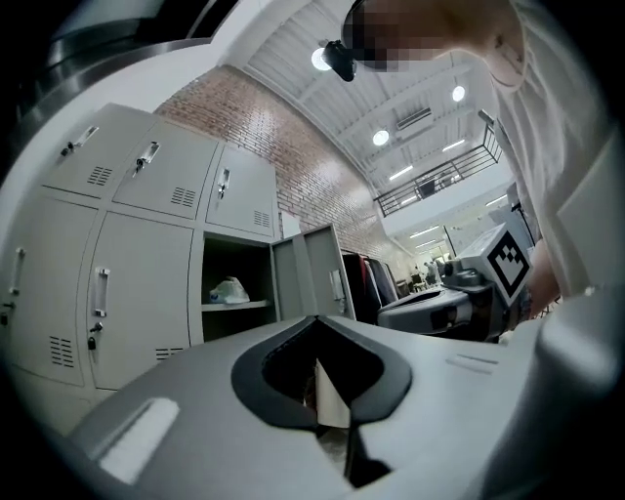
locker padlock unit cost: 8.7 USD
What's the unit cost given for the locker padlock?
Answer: 8.7 USD
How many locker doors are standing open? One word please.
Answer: One
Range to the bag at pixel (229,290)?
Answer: 0.44 m
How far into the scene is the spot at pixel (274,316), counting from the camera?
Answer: 0.51 m
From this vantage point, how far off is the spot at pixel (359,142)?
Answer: 4.09 m
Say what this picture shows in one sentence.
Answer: A fisheye gripper view of a row of grey metal lockers, one of them open, with a person in a white top standing on the right.
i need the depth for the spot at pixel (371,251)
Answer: 2.81 m
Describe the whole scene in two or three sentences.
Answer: The camera looks past a grey gripper with a dark opening towards grey lockers against a brick wall, with a plastic bag on a shelf inside the open one. On the right is a person in a white top with their face pixelated, near another device carrying a black and white square marker. Behind them are hanging clothes, a railed upper level and a white ceiling with bright lights.
